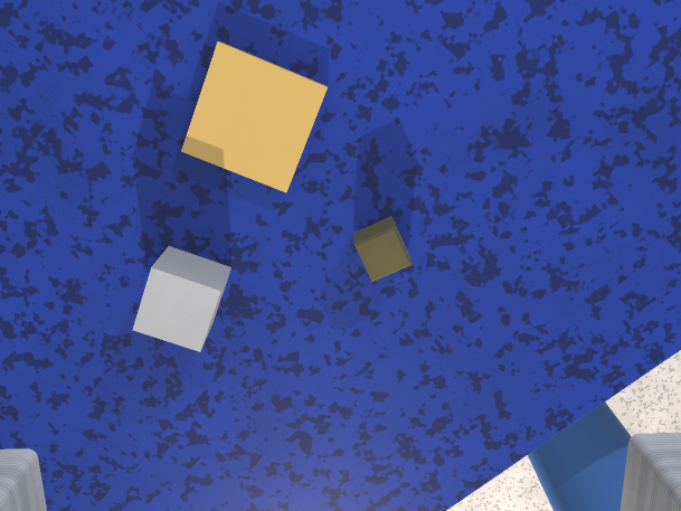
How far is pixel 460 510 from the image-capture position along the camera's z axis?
1170mm

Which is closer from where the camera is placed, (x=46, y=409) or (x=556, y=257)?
(x=556, y=257)

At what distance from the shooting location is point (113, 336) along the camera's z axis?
342 millimetres

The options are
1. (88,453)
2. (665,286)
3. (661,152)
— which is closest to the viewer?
(661,152)

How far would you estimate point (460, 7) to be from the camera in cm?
29.3

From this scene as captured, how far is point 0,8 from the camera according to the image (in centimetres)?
29.2

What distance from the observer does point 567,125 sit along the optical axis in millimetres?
310

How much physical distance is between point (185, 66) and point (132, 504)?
246 millimetres

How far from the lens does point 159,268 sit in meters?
0.297

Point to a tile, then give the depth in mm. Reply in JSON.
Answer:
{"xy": [253, 116], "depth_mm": 301}

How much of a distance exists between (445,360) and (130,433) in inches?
6.97

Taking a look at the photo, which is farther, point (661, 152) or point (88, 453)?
point (88, 453)

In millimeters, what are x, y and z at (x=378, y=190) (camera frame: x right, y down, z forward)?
(19, -32, 319)

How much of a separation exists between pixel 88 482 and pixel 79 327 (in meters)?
0.096

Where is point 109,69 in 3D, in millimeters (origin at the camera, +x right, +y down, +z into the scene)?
(-106, -85, 300)

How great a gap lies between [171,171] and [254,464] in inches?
6.66

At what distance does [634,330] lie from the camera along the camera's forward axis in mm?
343

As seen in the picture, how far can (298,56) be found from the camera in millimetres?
299

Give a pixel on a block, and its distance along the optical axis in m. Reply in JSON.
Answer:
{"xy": [381, 248], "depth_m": 0.306}
